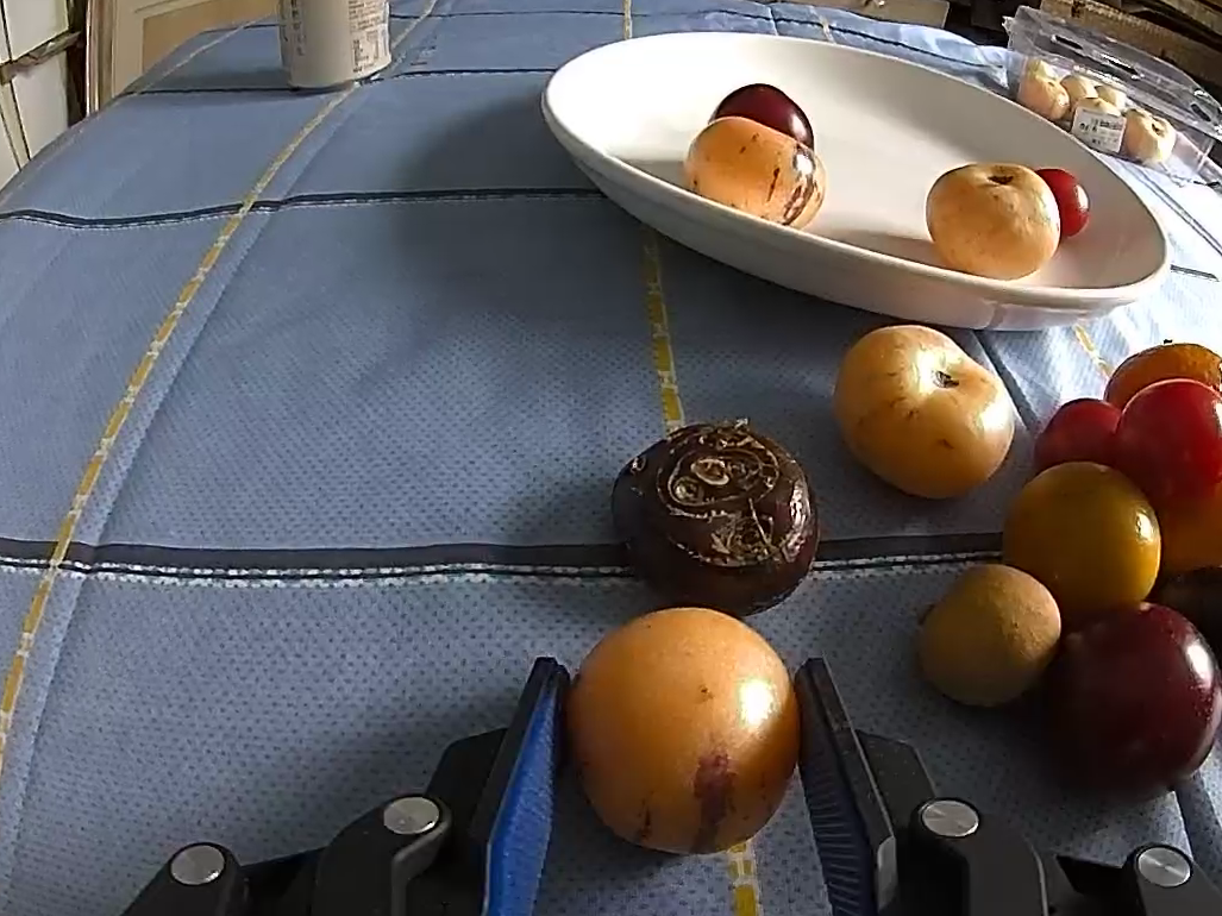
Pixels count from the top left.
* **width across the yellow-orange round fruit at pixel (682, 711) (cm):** 4
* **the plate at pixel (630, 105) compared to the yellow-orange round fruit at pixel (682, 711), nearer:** yellow-orange round fruit
